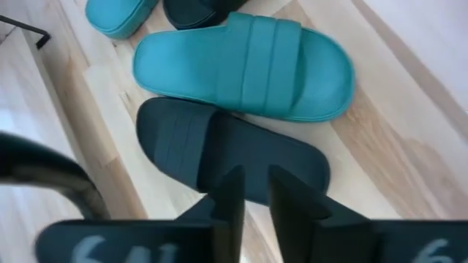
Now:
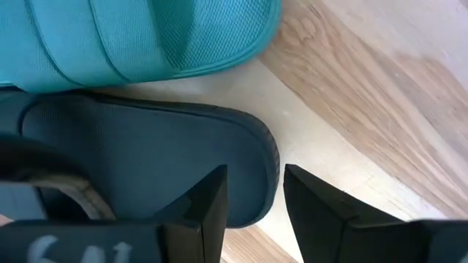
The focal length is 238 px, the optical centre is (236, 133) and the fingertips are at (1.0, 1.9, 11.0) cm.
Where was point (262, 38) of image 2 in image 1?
[337, 112]
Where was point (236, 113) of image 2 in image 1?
[311, 148]
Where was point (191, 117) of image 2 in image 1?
[287, 143]
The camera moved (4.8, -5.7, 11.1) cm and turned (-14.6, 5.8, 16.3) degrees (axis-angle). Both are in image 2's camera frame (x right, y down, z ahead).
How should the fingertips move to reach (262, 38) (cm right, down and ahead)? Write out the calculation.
Same point in image 1: (337, 112)
Lens distortion: small
Corrected for the turn = (337, 112) rotated by (14.6, -5.8, -16.3) degrees = (297, 25)
Disparity in x = 297 - 262 = 35 px
Pixels from centre = 297 - 236 = 61 px
Depth = (focal length · move right - pixels from centre · move ahead) / disparity = (238 · 4.8 - 61 · 11.1) / 35 = (1142.4 - 677.1) / 35 = 465.3 / 35 = 13.3 cm
Right of the camera = (x - centre x) · depth / focal length = (262 - 236) · 13.3 / 238 = 1.5 cm
Down from the camera = (y - centre y) · depth / focal length = (38 - 133) · 13.3 / 238 = -5.3 cm
From the fingertips = (right, down, depth) - fingertips = (1.5, -5.3, 13.3) - (1.0, 1.9, 11.0) = (0.5, -7.2, 2.3) cm
Between the fingers? no
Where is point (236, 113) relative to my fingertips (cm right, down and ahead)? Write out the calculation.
Same point in image 1: (311, 148)
Lens distortion: small
Corrected for the turn = (311, 148) rotated by (14.6, -5.8, -16.3) degrees = (280, 69)
Disparity in x = 280 - 236 = 44 px
Pixels from centre = 280 - 236 = 44 px
Depth = (focal length · move right - pixels from centre · move ahead) / disparity = (238 · 4.8 - 44 · 11.1) / 44 = (1142.4 - 488.4) / 44 = 654 / 44 = 14.9 cm
Right of the camera = (x - centre x) · depth / focal length = (236 - 236) · 14.9 / 238 = 0.0 cm
Down from the camera = (y - centre y) · depth / focal length = (113 - 133) · 14.9 / 238 = -1.3 cm
From the fingertips = (right, down, depth) - fingertips = (0.0, -1.3, 14.9) - (1.0, 1.9, 11.0) = (-1.0, -3.2, 3.9) cm
Between the fingers? no
